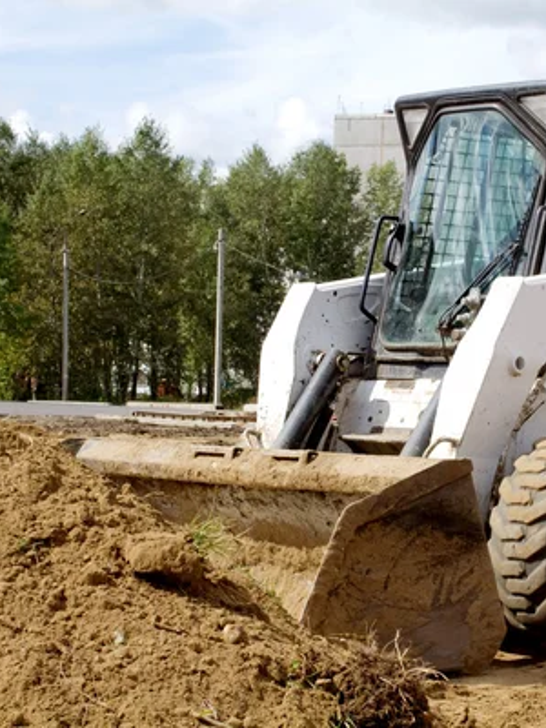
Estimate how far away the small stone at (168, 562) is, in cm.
575.8
